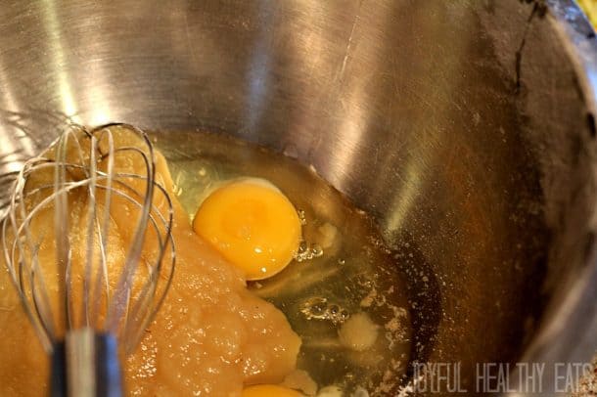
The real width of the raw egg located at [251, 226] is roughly 39 mm.
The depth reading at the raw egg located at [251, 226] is 343 mm.
